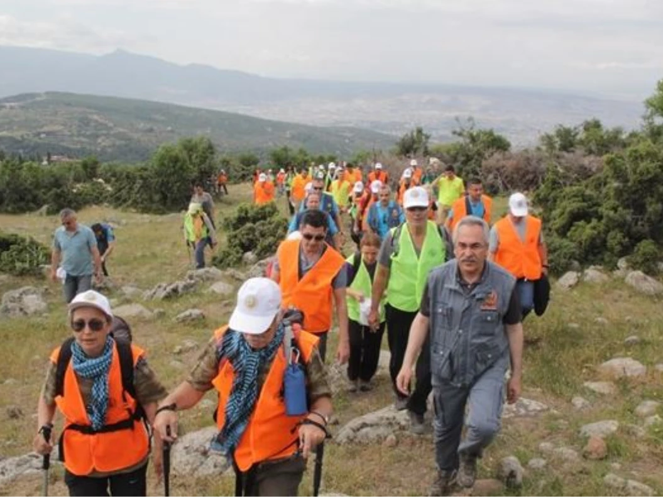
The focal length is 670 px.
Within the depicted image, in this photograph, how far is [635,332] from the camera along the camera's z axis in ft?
27.4

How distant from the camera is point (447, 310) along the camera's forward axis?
4.13 meters

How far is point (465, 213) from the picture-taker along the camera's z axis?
9343mm

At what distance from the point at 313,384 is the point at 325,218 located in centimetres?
200

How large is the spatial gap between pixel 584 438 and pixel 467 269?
242cm

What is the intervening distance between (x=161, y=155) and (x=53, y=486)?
27155 millimetres

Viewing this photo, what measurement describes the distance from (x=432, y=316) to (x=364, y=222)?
17.2 feet

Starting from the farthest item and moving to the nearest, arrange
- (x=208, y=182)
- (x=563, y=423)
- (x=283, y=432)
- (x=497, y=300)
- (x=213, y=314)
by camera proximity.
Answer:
(x=208, y=182)
(x=213, y=314)
(x=563, y=423)
(x=497, y=300)
(x=283, y=432)

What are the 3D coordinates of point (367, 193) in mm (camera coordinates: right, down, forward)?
(663, -1025, 12382)

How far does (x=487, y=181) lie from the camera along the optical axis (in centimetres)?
2270

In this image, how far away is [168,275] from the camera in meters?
14.8

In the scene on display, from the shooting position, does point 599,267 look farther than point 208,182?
No

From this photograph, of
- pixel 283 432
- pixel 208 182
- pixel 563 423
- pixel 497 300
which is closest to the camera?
pixel 283 432

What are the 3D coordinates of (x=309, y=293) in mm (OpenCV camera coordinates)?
(-172, 353, 5219)

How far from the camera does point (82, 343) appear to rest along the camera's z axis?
340cm

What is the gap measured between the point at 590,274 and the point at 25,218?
25.6m

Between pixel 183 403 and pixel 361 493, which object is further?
pixel 361 493

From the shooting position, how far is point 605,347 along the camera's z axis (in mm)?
7773

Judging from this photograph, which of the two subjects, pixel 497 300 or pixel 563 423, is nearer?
pixel 497 300

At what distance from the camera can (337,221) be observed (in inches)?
358

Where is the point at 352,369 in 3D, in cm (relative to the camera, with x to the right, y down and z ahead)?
(21, 121, 669)

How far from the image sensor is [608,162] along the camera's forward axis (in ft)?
40.4

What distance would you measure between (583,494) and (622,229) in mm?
8201
